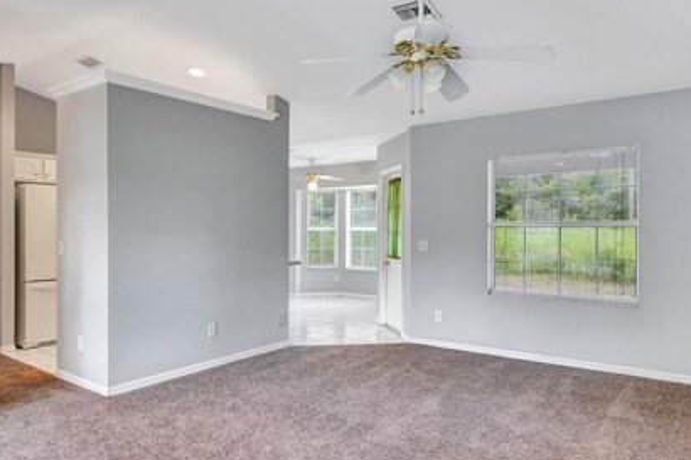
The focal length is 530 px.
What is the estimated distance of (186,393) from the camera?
4008mm

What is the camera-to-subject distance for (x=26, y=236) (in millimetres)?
5338

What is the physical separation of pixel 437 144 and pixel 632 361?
112 inches

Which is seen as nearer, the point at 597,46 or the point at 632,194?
the point at 597,46

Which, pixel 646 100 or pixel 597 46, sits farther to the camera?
pixel 646 100

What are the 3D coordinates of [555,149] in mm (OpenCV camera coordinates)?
(2015, -783, 5272)

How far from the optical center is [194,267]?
15.3 feet

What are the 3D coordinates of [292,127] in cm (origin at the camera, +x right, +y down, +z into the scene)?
(-70, -133, 679)

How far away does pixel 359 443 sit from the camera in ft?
10.3

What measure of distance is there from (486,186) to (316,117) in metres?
2.13

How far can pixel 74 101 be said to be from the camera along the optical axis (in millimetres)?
4194

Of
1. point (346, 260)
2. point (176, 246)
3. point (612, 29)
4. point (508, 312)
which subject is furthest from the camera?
point (346, 260)

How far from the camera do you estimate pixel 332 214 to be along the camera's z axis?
34.0 feet

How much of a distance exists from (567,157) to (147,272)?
159 inches

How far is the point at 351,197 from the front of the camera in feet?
33.6

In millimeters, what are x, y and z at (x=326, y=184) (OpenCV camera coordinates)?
(-403, -885, 10236)

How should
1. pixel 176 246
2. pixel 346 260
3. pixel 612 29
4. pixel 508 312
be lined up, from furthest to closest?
pixel 346 260, pixel 508 312, pixel 176 246, pixel 612 29

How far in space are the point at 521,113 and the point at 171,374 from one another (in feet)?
13.7

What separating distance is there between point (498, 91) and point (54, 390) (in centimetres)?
460

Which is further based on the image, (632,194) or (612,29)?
(632,194)

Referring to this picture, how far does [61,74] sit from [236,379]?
3685mm

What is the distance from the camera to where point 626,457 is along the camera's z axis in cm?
309

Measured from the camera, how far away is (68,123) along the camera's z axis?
14.0ft
